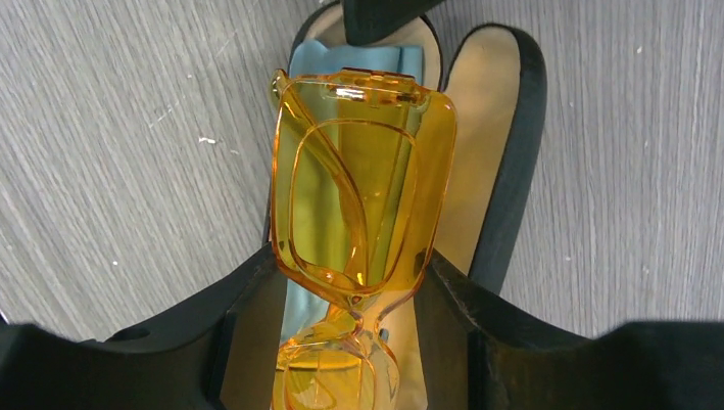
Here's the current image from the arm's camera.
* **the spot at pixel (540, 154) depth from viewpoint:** 202 mm
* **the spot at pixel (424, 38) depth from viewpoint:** 154 mm
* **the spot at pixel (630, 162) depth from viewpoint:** 210 mm
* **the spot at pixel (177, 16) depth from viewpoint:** 161 mm
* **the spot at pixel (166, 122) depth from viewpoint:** 175 mm
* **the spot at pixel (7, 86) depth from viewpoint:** 162 mm
